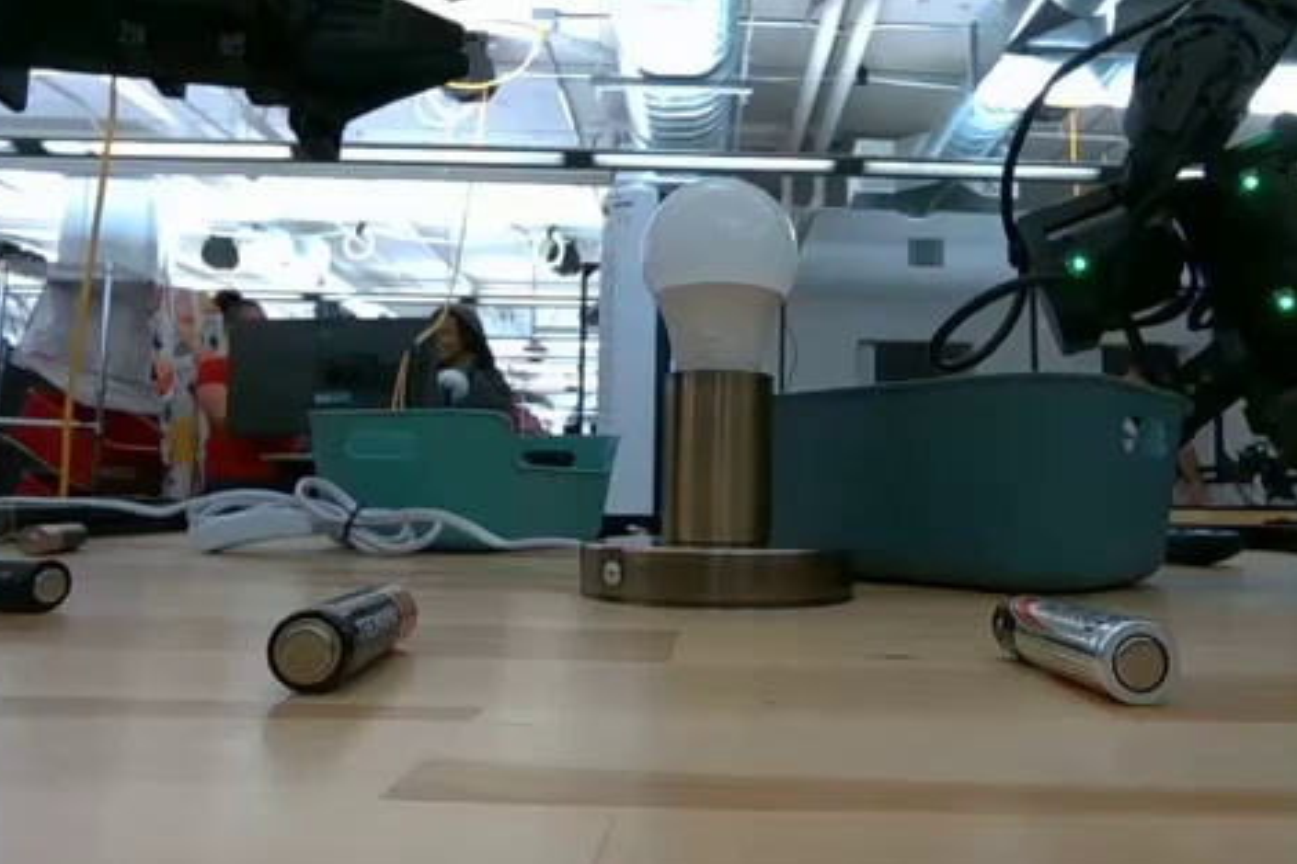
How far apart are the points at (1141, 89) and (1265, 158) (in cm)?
6.5
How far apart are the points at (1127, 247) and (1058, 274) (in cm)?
3.3
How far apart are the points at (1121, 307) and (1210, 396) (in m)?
0.06
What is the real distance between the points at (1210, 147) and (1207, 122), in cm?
2.9
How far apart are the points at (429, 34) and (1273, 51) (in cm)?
39.7
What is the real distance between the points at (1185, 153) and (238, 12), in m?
0.45
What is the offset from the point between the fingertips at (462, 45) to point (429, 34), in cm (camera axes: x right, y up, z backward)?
-1.0, -0.3, 2.2
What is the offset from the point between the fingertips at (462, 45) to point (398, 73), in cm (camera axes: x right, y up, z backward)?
-3.4, -1.2, -0.6
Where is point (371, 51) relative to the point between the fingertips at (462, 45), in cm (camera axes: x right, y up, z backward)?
-3.4, -1.5, 3.2
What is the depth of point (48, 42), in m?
0.41
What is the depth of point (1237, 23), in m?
0.42
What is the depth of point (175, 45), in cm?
41.1
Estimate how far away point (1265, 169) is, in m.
0.42
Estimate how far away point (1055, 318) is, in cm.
44.6
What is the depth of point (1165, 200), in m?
0.44
